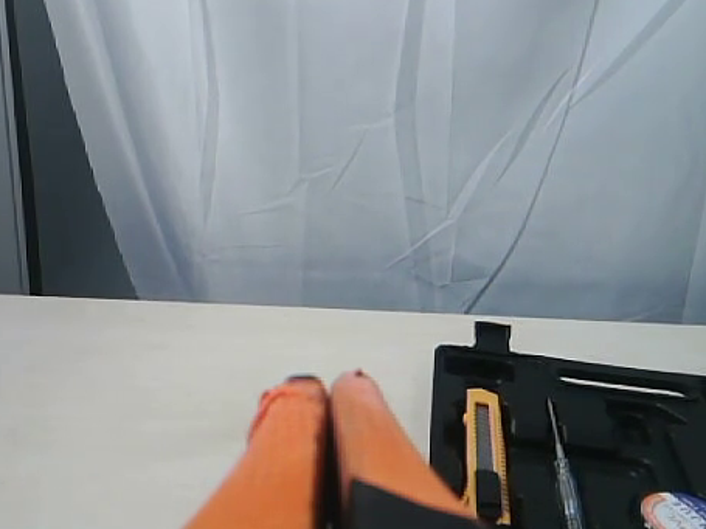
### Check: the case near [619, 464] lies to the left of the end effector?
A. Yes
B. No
B

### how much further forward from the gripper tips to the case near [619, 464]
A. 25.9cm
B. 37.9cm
A

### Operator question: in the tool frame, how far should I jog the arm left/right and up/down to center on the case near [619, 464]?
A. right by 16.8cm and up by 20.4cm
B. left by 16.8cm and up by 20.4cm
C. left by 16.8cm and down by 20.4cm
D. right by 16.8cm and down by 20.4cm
D

